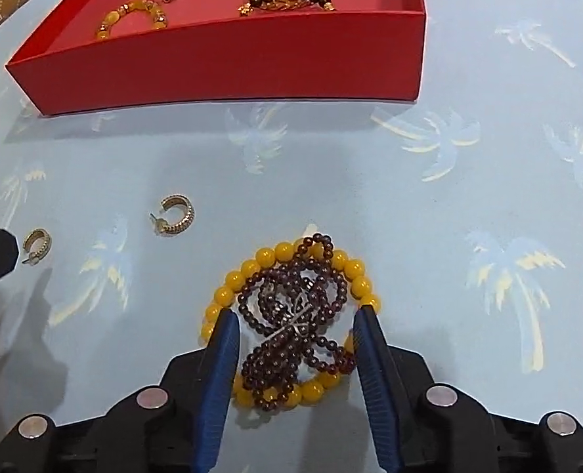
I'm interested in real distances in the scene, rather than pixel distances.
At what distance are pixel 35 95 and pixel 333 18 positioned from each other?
19.3 centimetres

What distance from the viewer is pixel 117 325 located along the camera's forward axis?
153mm

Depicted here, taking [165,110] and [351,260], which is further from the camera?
[165,110]

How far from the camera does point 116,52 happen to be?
0.577 ft

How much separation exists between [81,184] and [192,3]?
0.557ft

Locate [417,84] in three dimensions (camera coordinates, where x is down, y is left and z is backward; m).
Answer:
(-0.069, -0.058, -0.172)

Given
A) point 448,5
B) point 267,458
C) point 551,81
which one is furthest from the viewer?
point 448,5

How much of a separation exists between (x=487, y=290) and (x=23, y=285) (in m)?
0.208

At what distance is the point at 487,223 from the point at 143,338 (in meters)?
0.143

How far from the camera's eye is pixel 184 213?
175mm

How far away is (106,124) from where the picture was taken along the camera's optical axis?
214 millimetres

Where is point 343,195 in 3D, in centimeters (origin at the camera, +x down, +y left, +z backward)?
(-1.7, -2.1, -16.5)

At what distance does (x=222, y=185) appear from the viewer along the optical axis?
0.584 feet

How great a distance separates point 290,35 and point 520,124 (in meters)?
0.115

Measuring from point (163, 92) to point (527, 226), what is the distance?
189 millimetres

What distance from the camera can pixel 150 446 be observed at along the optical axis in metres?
0.068

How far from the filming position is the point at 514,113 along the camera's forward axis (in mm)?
171

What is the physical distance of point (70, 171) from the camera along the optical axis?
20.2 cm

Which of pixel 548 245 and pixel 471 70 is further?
pixel 471 70

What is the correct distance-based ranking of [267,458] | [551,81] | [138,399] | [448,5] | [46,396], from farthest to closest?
[448,5] > [551,81] > [46,396] > [267,458] > [138,399]

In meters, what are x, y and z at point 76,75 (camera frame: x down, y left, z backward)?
(-0.089, 0.122, -0.193)

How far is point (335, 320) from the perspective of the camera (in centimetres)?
13.9

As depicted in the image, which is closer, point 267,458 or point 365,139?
point 267,458
